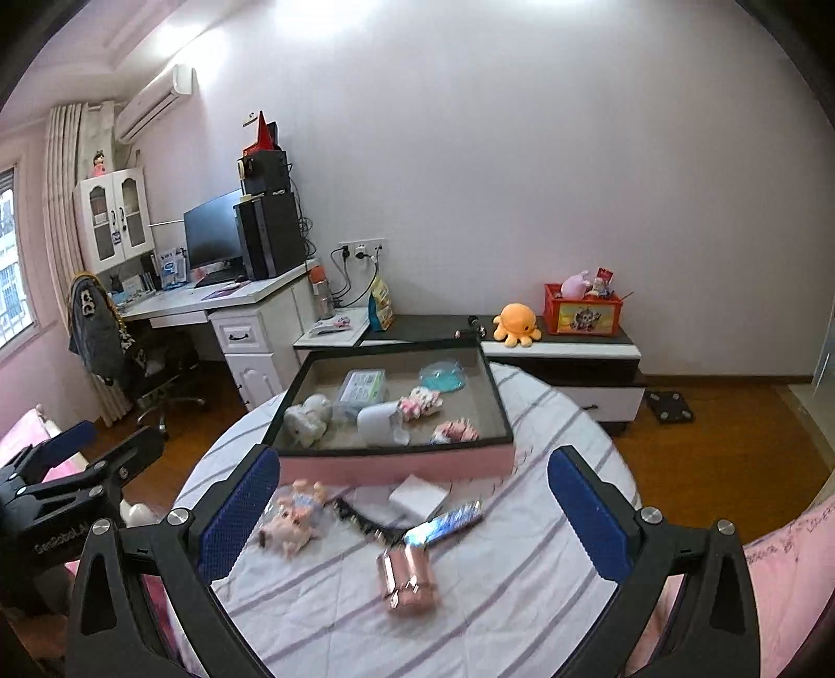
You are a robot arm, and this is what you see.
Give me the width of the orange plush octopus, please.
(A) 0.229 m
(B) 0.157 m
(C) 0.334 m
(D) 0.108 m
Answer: (B) 0.157 m
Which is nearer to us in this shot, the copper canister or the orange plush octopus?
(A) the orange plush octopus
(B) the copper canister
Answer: (B) the copper canister
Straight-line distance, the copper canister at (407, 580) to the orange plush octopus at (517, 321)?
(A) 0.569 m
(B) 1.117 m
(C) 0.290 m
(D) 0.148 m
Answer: (B) 1.117 m
